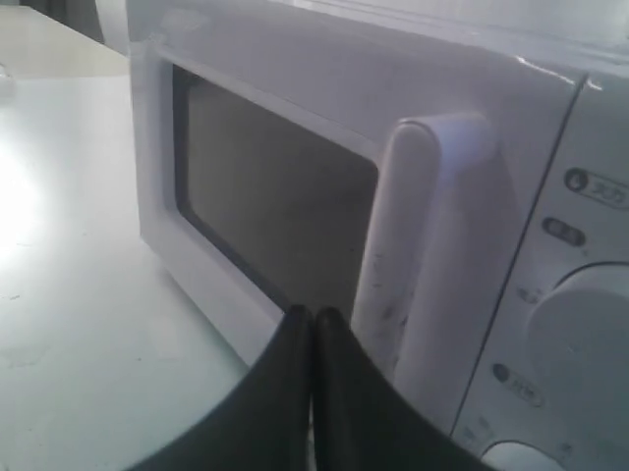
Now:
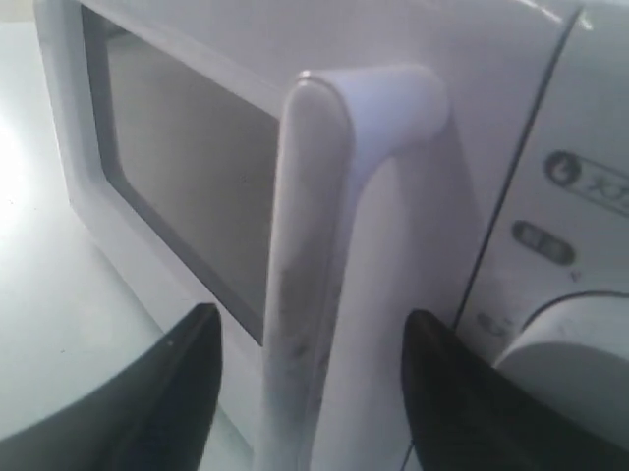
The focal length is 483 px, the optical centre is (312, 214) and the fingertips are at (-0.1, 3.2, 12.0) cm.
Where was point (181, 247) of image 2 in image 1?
[246, 267]
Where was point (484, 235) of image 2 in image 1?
[522, 228]
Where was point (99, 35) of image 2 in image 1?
[184, 86]
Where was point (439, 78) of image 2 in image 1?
[489, 122]
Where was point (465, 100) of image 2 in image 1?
[508, 136]
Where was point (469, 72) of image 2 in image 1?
[510, 116]
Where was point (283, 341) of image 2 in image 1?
[374, 308]
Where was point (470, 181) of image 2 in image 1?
[512, 191]
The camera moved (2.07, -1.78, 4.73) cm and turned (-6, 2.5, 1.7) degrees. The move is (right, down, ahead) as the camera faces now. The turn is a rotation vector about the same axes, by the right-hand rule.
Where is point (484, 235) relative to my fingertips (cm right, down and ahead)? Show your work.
Match in image 1: (522, 228)
Lens distortion: small
Without the rotation = (522, 228) rotated by (6, -2.5, -1.7) degrees = (498, 172)
Parallax in y = 172 - 235 = -63 px
Pixels from centre = 172 - 214 = -42 px
Depth = (focal length · move down - pixels from centre · move ahead) / parallax = (483 · (-1.78) - (-42) · 4.73) / (-63) = (-859.74 - (-198.66)) / (-63) = -661.08 / (-63) = 10.5 cm
Right of the camera = (x - centre x) · depth / focal length = (484 - 312) · 10.5 / 483 = 3.7 cm
Down from the camera = (y - centre y) · depth / focal length = (235 - 214) · 10.5 / 483 = 0.5 cm
From the fingertips = (right, down, depth) - fingertips = (3.7, 0.5, 10.5) - (-0.1, 3.2, 12.0) = (3.8, -2.7, -1.5) cm
If I closed now, would that point be between the fingertips? no
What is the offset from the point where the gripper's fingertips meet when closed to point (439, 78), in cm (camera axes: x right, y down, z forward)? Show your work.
Match in image 1: (489, 122)
Lens distortion: small
Without the rotation = (489, 122) rotated by (6, -2.5, -1.7) degrees = (466, 65)
Parallax in x = 466 - 439 = 27 px
Pixels from centre = 466 - 312 = 154 px
Depth = (focal length · move right - pixels from centre · move ahead) / parallax = (483 · 2.07 - 154 · 4.73) / 27 = (999.81 - 728.42) / 27 = 271.39 / 27 = 10.1 cm
Right of the camera = (x - centre x) · depth / focal length = (439 - 312) · 10.1 / 483 = 2.7 cm
Down from the camera = (y - centre y) · depth / focal length = (78 - 214) · 10.1 / 483 = -2.8 cm
From the fingertips = (right, down, depth) - fingertips = (2.7, -2.8, 10.1) - (-0.1, 3.2, 12.0) = (2.8, -6.0, -1.9) cm
If I closed now, would that point be between the fingertips? no
